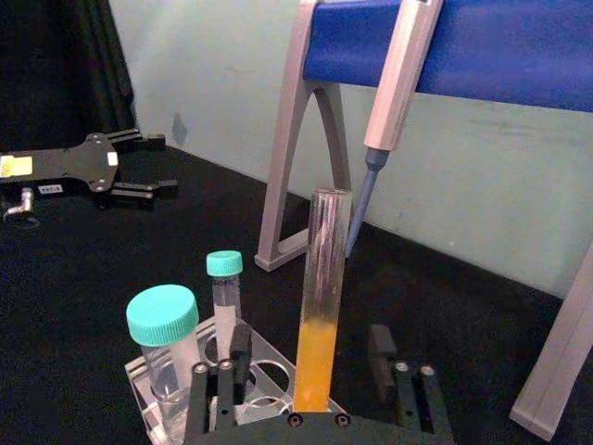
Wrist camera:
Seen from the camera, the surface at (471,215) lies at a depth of 40.8 centimetres.
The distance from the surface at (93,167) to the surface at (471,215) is 39.5 centimetres.
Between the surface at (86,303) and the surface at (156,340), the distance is 24.2 centimetres.
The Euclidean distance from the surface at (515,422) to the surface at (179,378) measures 23.2 centimetres.
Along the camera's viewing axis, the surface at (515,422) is 25.4 centimetres out.
